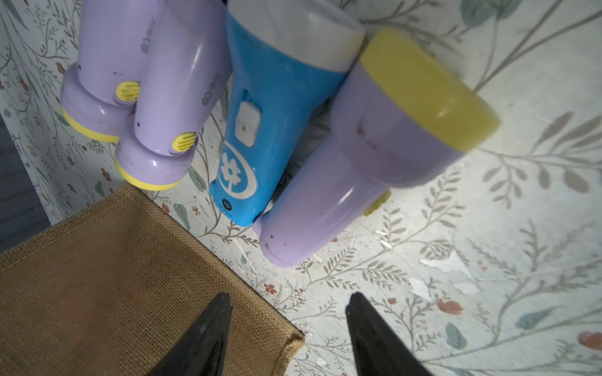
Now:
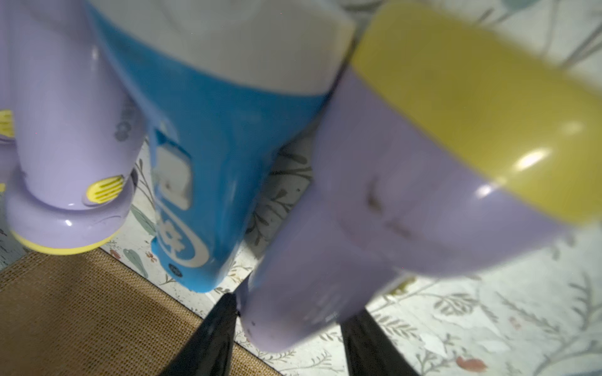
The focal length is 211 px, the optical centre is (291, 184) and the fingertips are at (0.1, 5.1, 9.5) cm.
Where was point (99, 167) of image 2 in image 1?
[186, 123]
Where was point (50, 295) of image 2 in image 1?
[118, 232]
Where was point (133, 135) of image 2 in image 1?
[211, 102]
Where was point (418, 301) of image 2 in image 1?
[408, 247]
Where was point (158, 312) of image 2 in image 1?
[196, 259]
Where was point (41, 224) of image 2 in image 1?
[140, 161]
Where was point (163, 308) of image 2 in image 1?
[199, 256]
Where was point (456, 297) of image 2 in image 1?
[437, 243]
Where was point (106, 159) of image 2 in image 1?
[190, 118]
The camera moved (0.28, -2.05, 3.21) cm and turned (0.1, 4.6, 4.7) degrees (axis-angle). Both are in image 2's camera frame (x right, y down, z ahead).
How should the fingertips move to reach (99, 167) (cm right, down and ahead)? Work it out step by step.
Same point in image 1: (186, 123)
Lens distortion: small
Corrected for the turn = (186, 123) rotated by (-0.1, -4.6, -4.7) degrees = (159, 131)
Parallax in x = 159 - 99 = 60 px
Pixels from centre = 159 - 291 = -132 px
Depth = (focal length × move right - pixels from centre × move ahead) / parallax = (211 × 0.28 - (-132) × 3.21) / 60 = (59.08 - (-423.72)) / 60 = 482.8 / 60 = 8.0 cm
Right of the camera = (x - centre x) × depth / focal length = (99 - 291) × 8.0 / 211 = -7.3 cm
Down from the camera = (y - centre y) × depth / focal length = (167 - 184) × 8.0 / 211 = -0.6 cm
From the fingertips = (right, down, depth) - fingertips = (-7.3, -0.6, 8.0) - (0.1, 5.1, 9.5) = (-7.4, -5.7, -1.5) cm
Would closing now pinch that exact spot? no
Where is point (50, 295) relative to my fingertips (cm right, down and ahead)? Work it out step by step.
Same point in image 1: (118, 232)
Lens distortion: small
Corrected for the turn = (118, 232) rotated by (-0.1, -4.6, -4.7) degrees = (93, 252)
Parallax in x = 93 - 50 = 43 px
Pixels from centre = 93 - 291 = -198 px
Depth = (focal length × move right - pixels from centre × move ahead) / parallax = (211 × 0.28 - (-198) × 3.21) / 43 = (59.08 - (-635.58)) / 43 = 694.66 / 43 = 16.2 cm
Right of the camera ≈ -18.5 cm
Down from the camera ≈ 8.0 cm
From the fingertips = (right, down, depth) - fingertips = (-18.5, 8.0, 16.2) - (0.1, 5.1, 9.5) = (-18.6, 2.9, 6.7) cm
Would closing now pinch that exact spot? no
